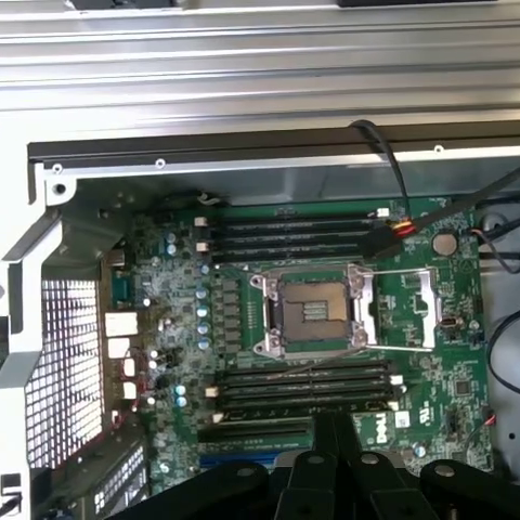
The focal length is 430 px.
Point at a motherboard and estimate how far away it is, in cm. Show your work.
Position in the image: (271, 327)
Opposite edges: (131, 351), (482, 327)
Span in pixels = sqrt((482 - 131)**2 + (351 - 327)**2) = 352 px
True span ~ 28.7 cm
Distance = focal length * true span / span in pixels = 430 * 28.7 / 352 = 35.1 cm
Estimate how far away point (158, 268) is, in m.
0.352
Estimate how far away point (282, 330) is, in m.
0.350
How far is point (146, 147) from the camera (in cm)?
20.7
